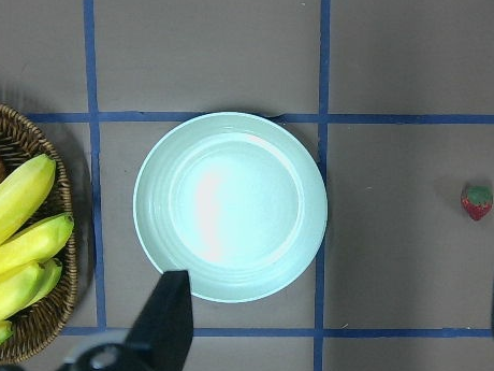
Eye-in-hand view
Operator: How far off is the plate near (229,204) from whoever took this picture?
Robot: 527 mm
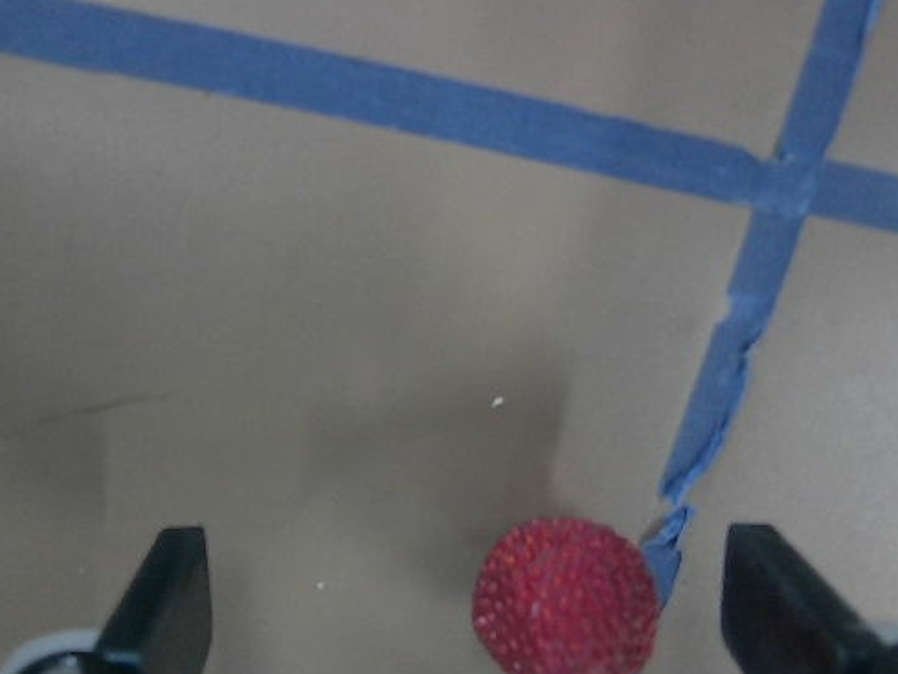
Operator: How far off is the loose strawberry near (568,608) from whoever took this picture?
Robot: 143 mm
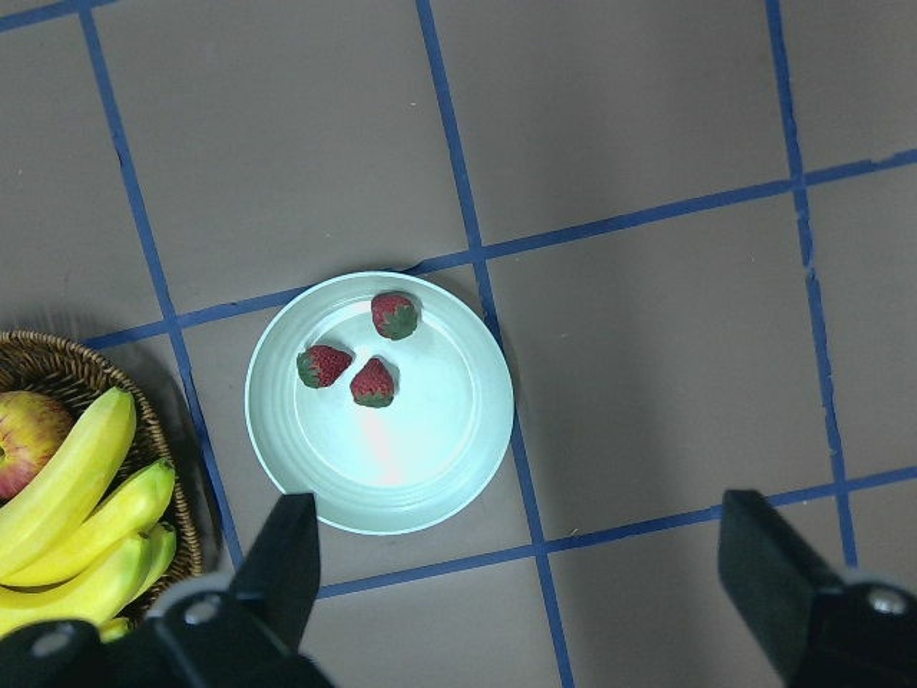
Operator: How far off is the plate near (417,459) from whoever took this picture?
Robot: 514 mm
